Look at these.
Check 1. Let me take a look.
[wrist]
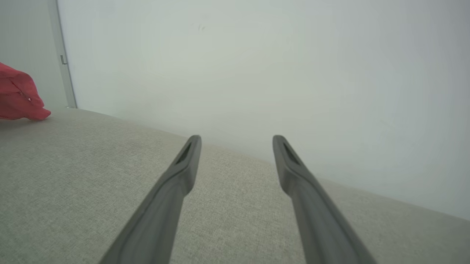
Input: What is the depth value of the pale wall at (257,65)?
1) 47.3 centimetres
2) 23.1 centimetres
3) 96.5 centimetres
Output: 1
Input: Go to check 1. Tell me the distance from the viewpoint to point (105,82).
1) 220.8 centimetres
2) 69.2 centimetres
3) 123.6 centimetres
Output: 2
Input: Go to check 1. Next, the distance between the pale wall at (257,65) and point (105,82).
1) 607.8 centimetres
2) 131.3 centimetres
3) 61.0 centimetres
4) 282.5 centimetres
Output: 3
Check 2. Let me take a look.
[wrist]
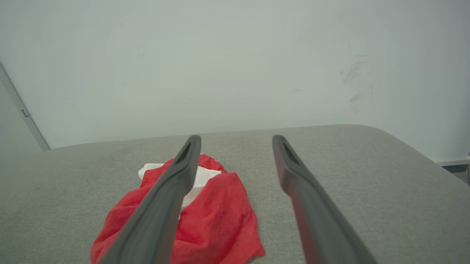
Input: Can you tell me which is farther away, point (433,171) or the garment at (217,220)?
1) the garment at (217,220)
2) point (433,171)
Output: 2
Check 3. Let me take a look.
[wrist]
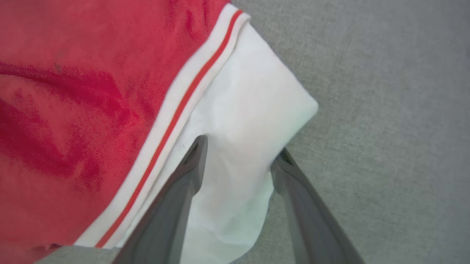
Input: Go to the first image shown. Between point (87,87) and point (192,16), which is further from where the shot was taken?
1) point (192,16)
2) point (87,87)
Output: 2
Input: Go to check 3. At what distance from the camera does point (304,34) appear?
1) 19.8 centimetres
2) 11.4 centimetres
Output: 2
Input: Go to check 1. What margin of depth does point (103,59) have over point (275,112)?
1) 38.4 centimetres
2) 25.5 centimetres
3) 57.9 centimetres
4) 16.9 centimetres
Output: 4
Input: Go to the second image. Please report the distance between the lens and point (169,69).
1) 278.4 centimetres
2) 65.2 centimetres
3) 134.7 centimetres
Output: 2
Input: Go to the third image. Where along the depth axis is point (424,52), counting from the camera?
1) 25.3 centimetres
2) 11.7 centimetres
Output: 2
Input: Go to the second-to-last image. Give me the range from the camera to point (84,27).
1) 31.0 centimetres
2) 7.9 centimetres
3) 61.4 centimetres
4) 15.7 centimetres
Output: 3
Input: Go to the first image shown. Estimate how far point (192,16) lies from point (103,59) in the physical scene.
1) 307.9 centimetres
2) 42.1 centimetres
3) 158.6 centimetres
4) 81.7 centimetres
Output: 2
